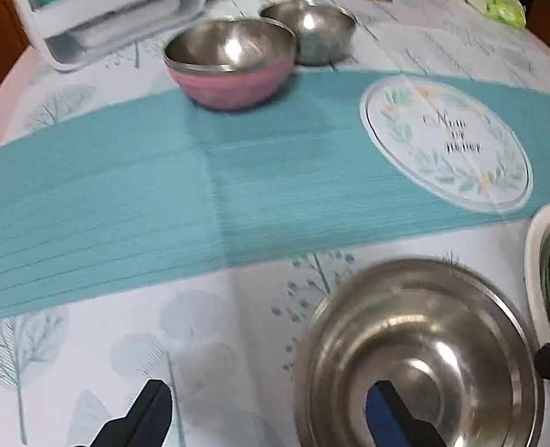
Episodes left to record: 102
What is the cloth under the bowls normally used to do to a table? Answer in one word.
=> Cover
closer one? the pink bowl located at [230, 59] / pixel [71, 381]
=> pixel [71, 381]
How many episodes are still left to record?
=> 102 episodes
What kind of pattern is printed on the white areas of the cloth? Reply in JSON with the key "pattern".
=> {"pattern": "leaves and plant sprigs"}
what's the gap in depth from pixel [355, 435] to pixel [440, 64]
In cm, please. Leave out the unit.
=> 25.0
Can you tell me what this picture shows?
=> Metal bowls, one of them pink on the outside, sit on a white and teal cloth with leafy designs, with dark gripper tips visible at the bottom edge.
